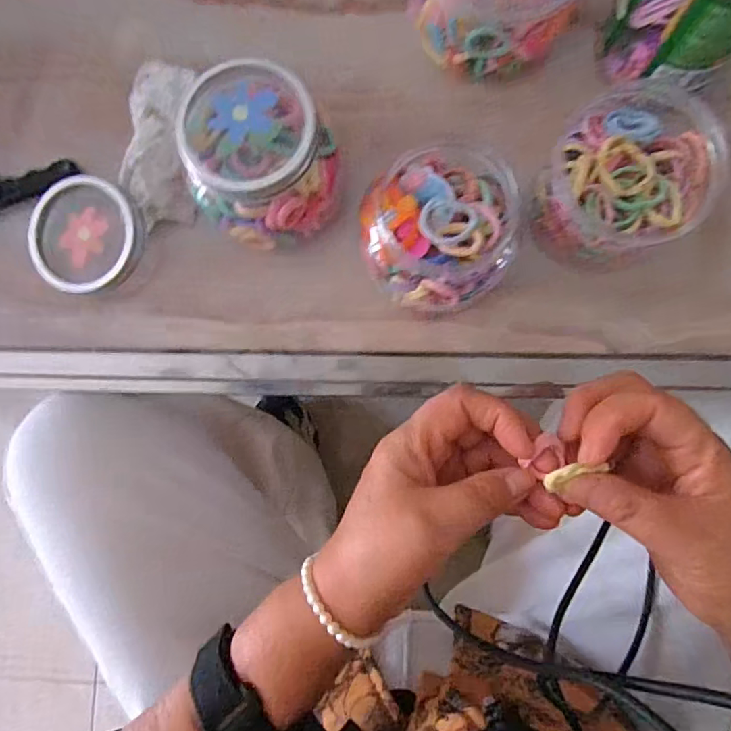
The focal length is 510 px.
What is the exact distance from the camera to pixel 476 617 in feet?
1.260

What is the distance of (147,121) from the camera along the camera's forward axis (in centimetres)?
30.7

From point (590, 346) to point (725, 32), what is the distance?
0.168 metres

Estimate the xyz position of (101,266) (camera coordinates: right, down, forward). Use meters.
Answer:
(-0.158, -0.059, 0.306)

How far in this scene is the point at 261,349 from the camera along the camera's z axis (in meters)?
0.317

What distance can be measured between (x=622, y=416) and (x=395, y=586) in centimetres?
11.8

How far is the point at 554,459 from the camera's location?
23.3 cm

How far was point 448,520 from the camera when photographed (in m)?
0.213

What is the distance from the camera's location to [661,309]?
1.004 feet

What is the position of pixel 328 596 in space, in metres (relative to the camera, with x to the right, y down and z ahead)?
(-0.016, 0.100, 0.223)

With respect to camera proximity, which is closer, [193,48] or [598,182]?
[598,182]

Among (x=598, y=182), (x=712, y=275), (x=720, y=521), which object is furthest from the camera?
(x=712, y=275)

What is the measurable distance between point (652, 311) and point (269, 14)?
0.304 metres

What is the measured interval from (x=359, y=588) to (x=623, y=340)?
21.0cm

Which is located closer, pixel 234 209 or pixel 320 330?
pixel 234 209

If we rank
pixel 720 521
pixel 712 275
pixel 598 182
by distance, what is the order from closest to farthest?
1. pixel 720 521
2. pixel 598 182
3. pixel 712 275

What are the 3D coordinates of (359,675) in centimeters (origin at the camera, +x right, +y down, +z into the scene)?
(-0.4, 20.0, 33.1)

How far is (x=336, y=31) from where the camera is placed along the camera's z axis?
1.101 ft

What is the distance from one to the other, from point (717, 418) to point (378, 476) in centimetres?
33.5

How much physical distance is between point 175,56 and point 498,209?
9.48 inches

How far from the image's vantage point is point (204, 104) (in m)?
0.254

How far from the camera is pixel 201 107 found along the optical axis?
0.832ft

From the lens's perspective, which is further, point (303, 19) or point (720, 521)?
point (303, 19)
